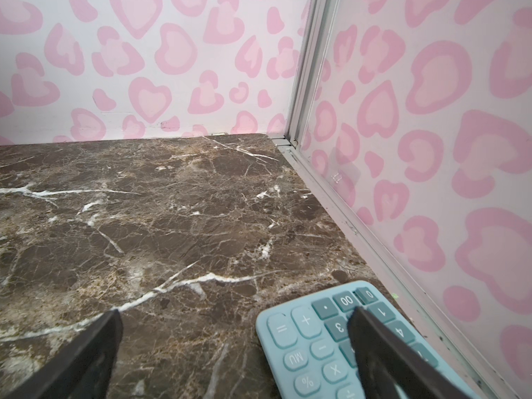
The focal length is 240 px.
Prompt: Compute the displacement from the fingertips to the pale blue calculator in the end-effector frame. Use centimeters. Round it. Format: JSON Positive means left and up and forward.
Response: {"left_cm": -5, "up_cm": -8, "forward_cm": 5}

